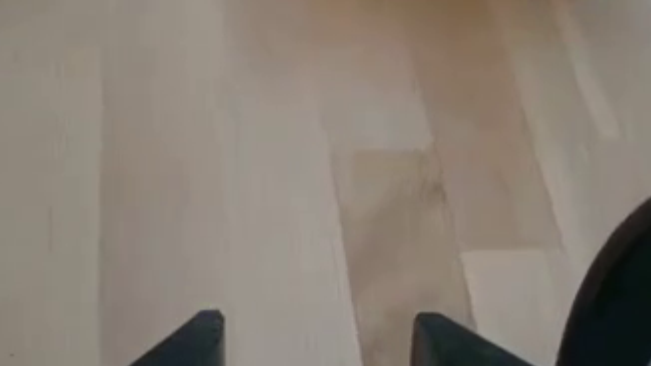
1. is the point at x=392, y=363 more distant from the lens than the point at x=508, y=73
no
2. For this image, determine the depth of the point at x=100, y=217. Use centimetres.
22.7 cm
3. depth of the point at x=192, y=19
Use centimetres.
28.3 cm
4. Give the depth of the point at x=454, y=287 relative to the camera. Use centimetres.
24.8 cm
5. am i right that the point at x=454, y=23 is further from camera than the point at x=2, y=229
yes
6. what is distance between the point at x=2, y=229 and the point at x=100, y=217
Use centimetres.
3.4 cm
